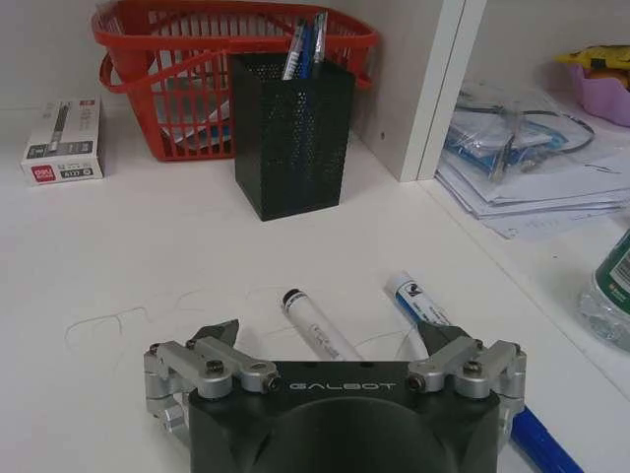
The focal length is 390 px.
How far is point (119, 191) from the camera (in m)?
0.329
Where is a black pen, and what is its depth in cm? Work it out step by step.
Pixel: (317, 328)
Endpoints: (306, 342), (330, 321)
Size in the image = sqrt((330 - 306)^2 + (342 - 321)^2) = 32 px
Actual size ≈ 1.8 cm
Depth = focal length * actual size / size in the image = 390 * 1.8 / 32 = 21.9 cm
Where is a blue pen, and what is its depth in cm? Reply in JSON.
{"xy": [418, 303], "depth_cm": 23.3}
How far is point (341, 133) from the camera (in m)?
0.291
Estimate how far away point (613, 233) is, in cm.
33.1
